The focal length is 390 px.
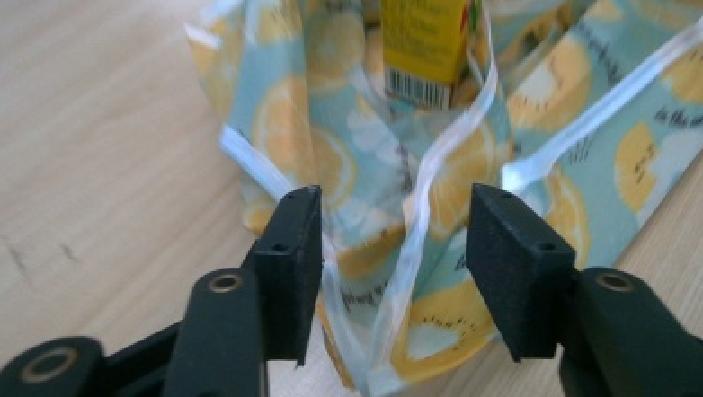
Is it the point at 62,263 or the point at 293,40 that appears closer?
the point at 293,40

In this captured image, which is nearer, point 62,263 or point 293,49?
point 293,49

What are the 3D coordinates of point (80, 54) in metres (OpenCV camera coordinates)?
(-0.197, -0.105, 0.283)

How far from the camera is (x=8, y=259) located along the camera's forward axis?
205mm

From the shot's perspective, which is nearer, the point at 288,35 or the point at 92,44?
the point at 288,35

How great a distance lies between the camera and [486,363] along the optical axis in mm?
154

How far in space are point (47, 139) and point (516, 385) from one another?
29.3 cm

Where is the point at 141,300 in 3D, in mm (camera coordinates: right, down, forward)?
(-99, 48, 185)

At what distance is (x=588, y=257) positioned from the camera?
15.9cm

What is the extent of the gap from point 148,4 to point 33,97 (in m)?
0.108

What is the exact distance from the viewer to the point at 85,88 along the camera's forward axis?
0.263 metres

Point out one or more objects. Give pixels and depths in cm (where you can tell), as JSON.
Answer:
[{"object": "lemon-print bag", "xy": [443, 185]}, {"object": "yellow carton", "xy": [425, 33], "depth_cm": 17.6}]

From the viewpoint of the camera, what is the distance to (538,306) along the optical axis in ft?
0.239

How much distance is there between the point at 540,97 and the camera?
7.12 inches

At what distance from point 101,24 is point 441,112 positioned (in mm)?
270

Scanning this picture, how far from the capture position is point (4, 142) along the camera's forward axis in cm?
24.8

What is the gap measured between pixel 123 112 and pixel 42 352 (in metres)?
0.231

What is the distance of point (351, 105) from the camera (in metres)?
0.209
